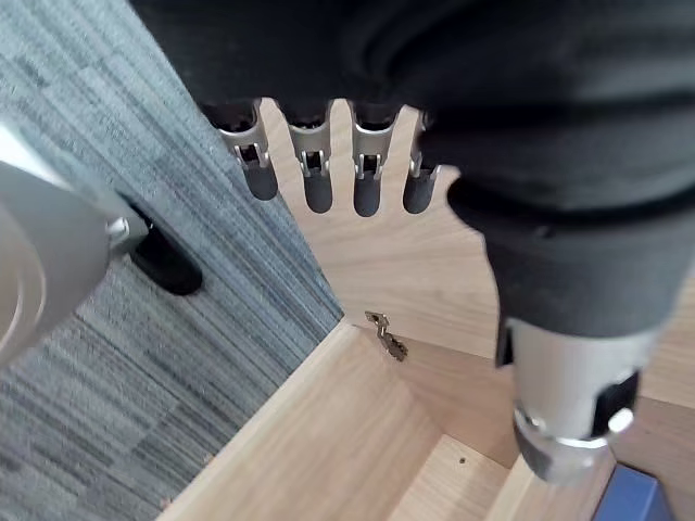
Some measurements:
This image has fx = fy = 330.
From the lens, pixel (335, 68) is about 0.060 m away.
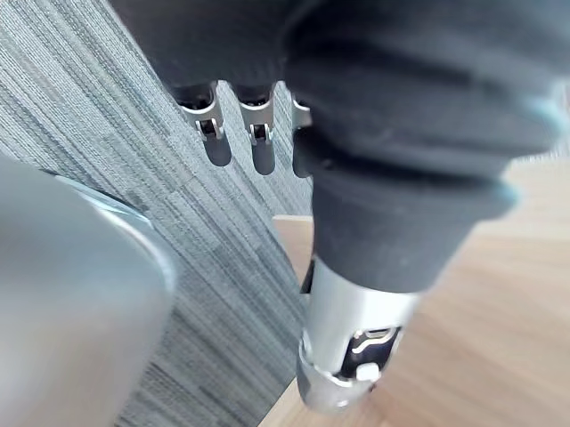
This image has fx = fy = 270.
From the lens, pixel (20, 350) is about 0.148 m away.
